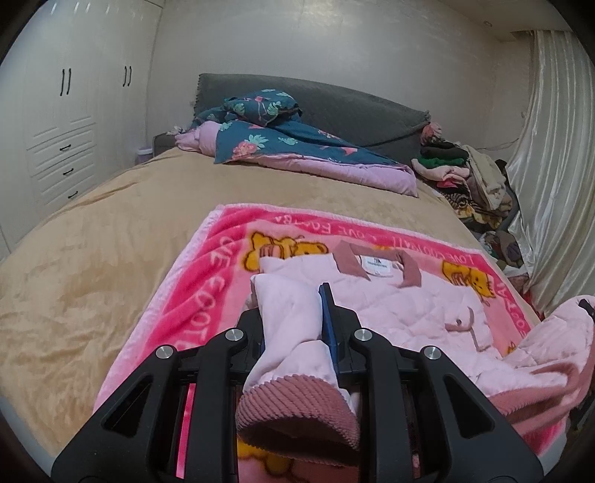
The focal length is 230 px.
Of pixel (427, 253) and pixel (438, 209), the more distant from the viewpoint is pixel (438, 209).
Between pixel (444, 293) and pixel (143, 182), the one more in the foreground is pixel (444, 293).
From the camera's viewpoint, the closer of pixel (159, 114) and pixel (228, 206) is pixel (228, 206).
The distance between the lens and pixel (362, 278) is 17 in.
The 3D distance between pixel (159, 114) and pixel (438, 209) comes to 108 in.
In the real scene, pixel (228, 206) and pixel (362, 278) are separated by 20 in, point to point.
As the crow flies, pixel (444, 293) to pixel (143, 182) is 46 in.
